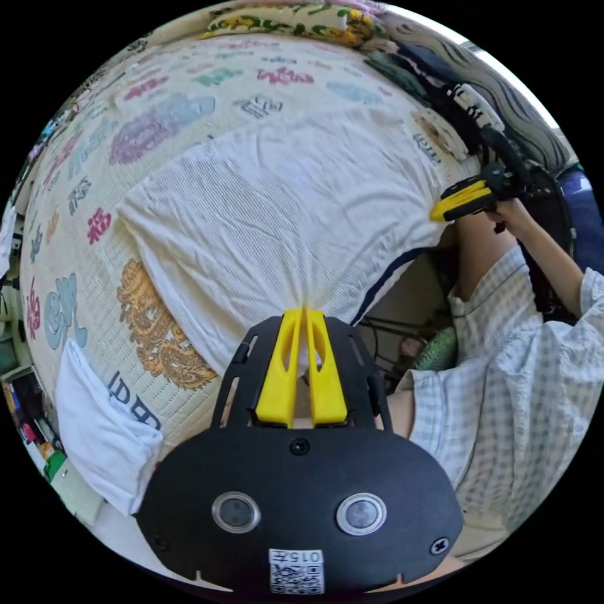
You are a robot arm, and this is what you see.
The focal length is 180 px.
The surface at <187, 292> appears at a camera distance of 6.9 inches.
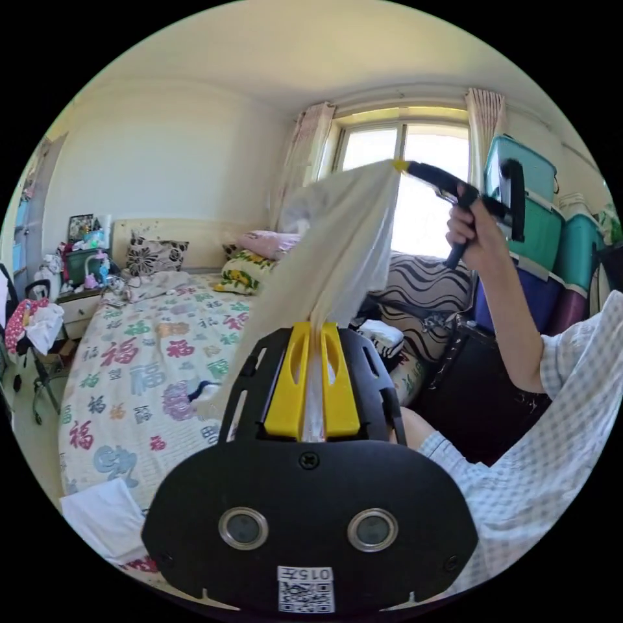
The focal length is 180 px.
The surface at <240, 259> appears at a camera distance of 69.8 inches.
